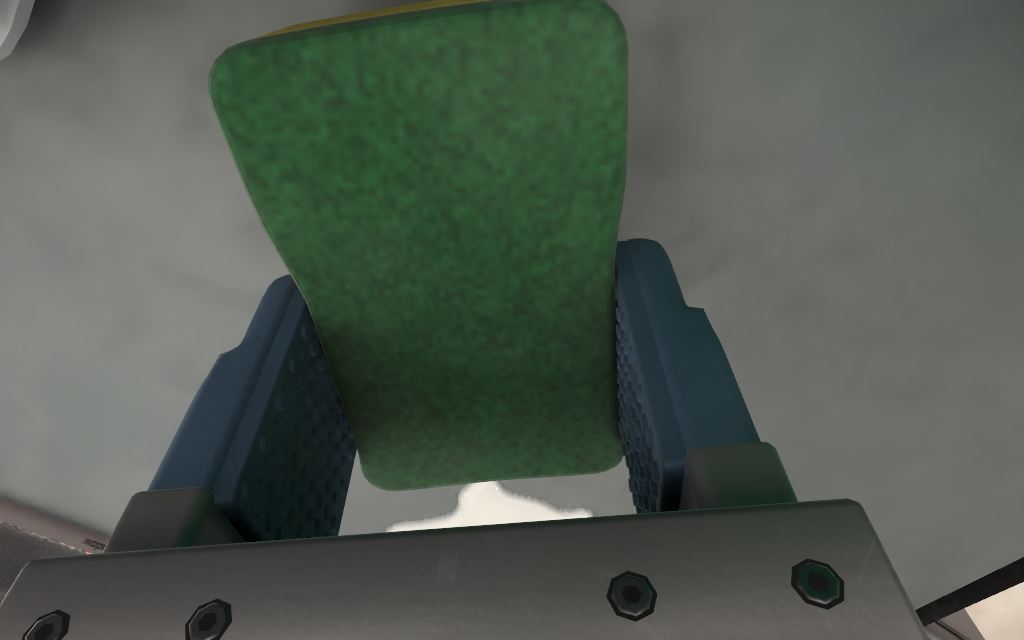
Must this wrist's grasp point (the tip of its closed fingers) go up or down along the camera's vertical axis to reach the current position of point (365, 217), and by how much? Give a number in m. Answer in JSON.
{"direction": "up", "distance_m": 0.019}

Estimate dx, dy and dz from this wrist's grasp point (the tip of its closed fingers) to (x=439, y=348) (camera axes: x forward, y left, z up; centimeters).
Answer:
(-1.5, 0.6, -0.4)

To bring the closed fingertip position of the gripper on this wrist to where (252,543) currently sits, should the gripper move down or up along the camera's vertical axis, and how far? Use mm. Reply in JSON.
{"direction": "down", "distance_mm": 24}

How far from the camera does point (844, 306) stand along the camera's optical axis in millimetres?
185

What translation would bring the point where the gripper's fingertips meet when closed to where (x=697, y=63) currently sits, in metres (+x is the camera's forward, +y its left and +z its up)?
(0.016, -0.053, 0.064)

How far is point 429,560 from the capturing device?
0.064m

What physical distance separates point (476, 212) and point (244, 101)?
3.9cm

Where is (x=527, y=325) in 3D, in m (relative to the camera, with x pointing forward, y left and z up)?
(0.113, -0.003, -0.001)

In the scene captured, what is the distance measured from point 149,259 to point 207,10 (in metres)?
0.075

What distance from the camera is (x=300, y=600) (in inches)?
2.45

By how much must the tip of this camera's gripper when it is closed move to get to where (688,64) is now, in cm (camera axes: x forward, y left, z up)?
(1.6, -5.1, 6.4)

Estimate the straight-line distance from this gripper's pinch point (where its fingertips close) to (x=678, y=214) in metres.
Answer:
0.073

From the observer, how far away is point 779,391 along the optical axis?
203 millimetres

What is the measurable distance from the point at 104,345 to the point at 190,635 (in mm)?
168

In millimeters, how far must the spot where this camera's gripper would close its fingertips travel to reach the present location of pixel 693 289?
81

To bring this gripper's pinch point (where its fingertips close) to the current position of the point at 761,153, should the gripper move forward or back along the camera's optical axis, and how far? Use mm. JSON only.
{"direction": "forward", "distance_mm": 28}

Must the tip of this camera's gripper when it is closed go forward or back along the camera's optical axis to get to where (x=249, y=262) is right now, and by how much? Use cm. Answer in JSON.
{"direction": "forward", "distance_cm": 4.6}

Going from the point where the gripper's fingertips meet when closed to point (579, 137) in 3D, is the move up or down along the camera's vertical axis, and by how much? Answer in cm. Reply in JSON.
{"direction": "up", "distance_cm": 3.0}

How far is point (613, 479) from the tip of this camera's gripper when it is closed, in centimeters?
12.2

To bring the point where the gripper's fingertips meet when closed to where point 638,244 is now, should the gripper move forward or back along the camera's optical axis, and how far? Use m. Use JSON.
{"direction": "back", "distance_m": 0.018}
